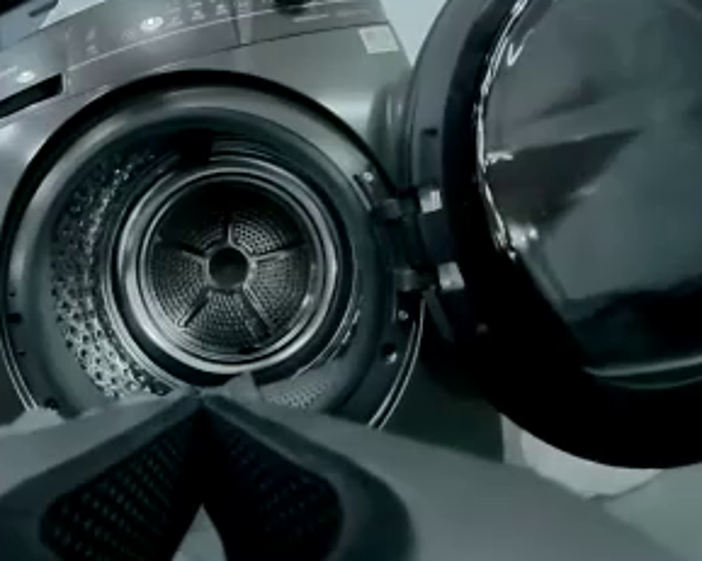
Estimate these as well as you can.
Input: Distance of pixel 178,98 relative to pixel 445,239?
A. 55.4 centimetres
B. 30.1 centimetres
Output: B. 30.1 centimetres
Input: What's the depth of pixel 176,375 in this frame?
A. 74.9 centimetres
B. 46.0 centimetres
Output: A. 74.9 centimetres
Input: Give an estimate of the distance between pixel 273,302 and pixel 69,197.
A. 82.8 centimetres
B. 54.3 centimetres
Output: B. 54.3 centimetres
Input: distance from camera to pixel 69,197?
A. 49.2 centimetres
B. 76.5 centimetres
C. 31.7 centimetres
D. 118.7 centimetres
Output: C. 31.7 centimetres
Input: distance camera pixel 178,98
A. 16.2 centimetres
B. 32.8 centimetres
C. 135.7 centimetres
D. 66.8 centimetres
Output: B. 32.8 centimetres
Input: Does pixel 372,110 appear deeper in the image than pixel 299,295?
A. No
B. Yes
Output: A. No
Input: Please report the distance between the lens and pixel 445,239.
A. 57.8 centimetres
B. 32.2 centimetres
C. 10.1 centimetres
D. 18.0 centimetres
Output: B. 32.2 centimetres
